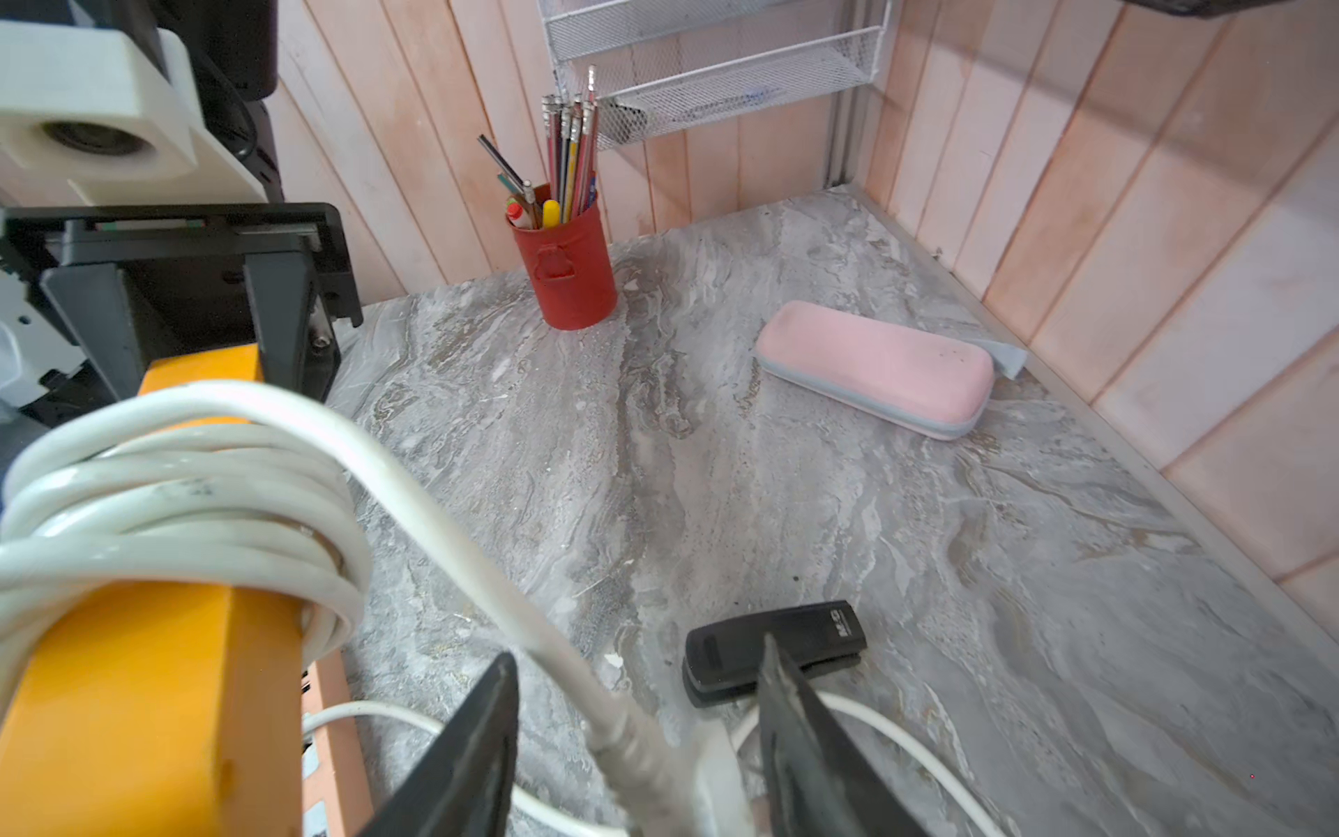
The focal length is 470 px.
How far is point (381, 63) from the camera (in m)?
0.521
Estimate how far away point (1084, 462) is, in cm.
32.9
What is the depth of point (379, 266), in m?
0.674
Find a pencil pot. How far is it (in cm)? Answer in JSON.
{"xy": [565, 254], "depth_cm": 45.4}
